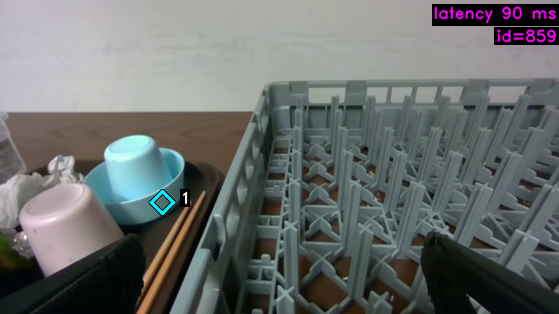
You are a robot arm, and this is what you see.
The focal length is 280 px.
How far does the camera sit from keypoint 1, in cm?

34.3 cm

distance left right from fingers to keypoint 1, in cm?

Left by 14.1 cm

